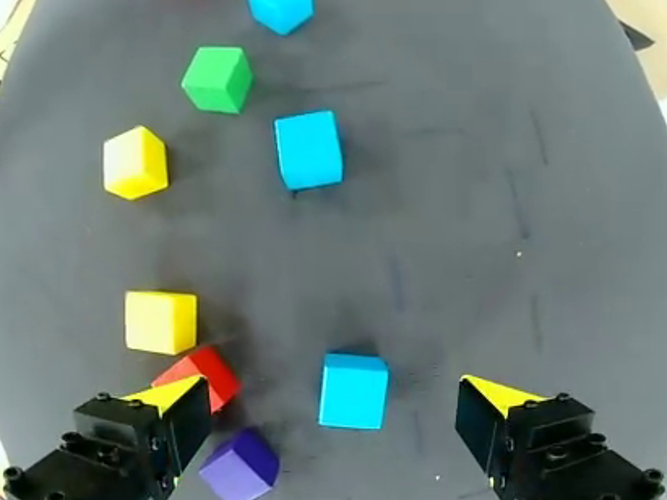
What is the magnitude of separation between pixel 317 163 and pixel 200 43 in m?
0.147

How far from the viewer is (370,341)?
0.585ft

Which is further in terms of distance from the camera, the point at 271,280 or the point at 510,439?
the point at 271,280

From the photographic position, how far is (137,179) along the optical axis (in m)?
0.165

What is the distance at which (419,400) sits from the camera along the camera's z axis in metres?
0.174

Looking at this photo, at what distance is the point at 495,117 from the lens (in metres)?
0.190

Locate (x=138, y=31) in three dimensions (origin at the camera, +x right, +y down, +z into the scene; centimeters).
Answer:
(-16.1, -18.0, 20.6)

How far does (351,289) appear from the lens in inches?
7.15

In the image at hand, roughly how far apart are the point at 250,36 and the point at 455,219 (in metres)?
0.183

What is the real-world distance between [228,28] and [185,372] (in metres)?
0.226

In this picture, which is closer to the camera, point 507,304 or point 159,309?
point 159,309

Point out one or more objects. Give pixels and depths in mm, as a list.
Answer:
- purple cube [240, 468]: 143 mm
- red cube [216, 374]: 163 mm
- lone blue cube [354, 392]: 147 mm

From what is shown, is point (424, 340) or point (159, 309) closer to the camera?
point (159, 309)

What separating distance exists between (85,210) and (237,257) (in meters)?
0.123

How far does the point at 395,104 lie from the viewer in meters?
0.192

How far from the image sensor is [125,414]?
6.5 centimetres

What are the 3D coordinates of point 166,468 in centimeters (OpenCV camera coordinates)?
(-4.5, 5.7, 6.9)

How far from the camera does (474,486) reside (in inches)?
6.54
